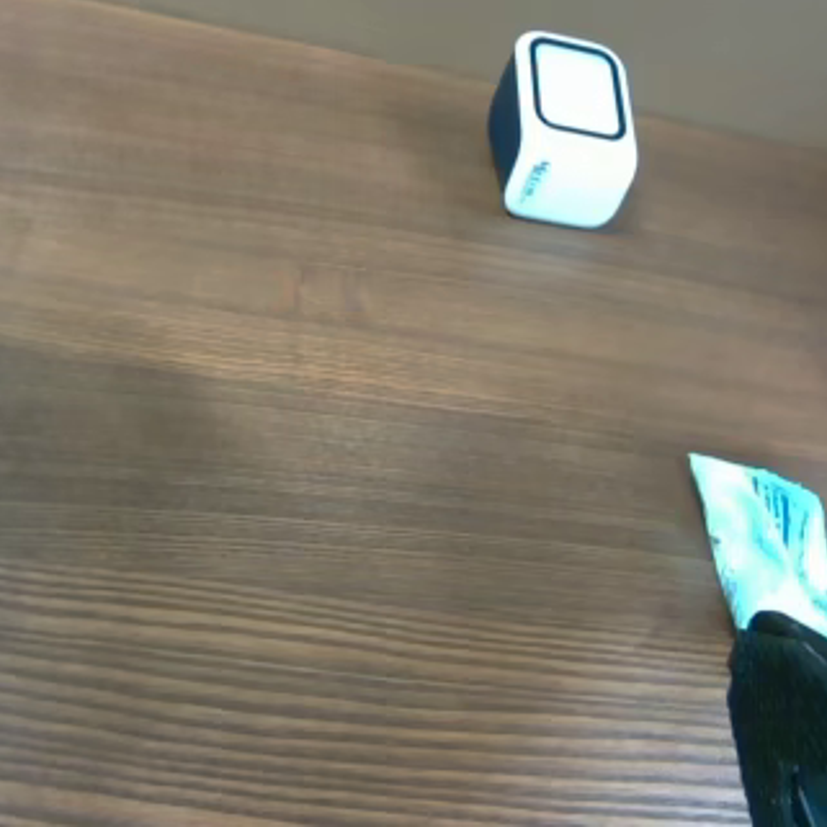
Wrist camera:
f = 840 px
How far must the jaws travel forward to reach the level of the green packet seen at [763, 513]?
[A] 305 mm
[B] 481 mm
Answer:
A
Looking at the image, is the green packet seen at [763, 513] situated on the gripper's left or right?
[A] left
[B] right
Answer:
B
